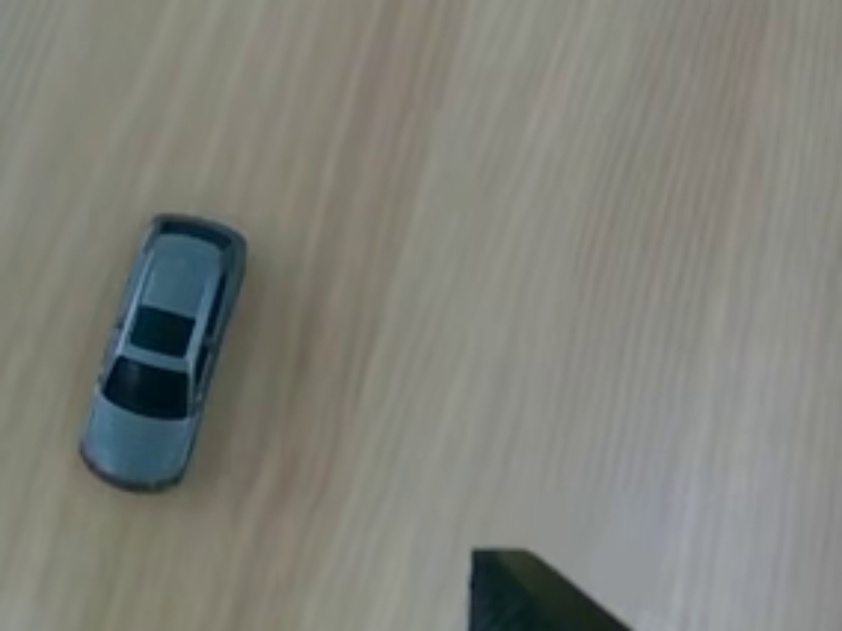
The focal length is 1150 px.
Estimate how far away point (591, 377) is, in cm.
30.0
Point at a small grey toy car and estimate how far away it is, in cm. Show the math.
Position in the image: (191, 265)
Edge pixels: (123, 487), (201, 220)
Span in the image = sqrt((201 - 123)**2 + (487 - 220)**2) = 278 px
Physical span ~ 6.7 cm
Distance from the camera = focal length * physical span / span in the image = 1150 * 6.7 / 278 = 27.7 cm
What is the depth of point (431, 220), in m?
0.305
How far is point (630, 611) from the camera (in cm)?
28.9
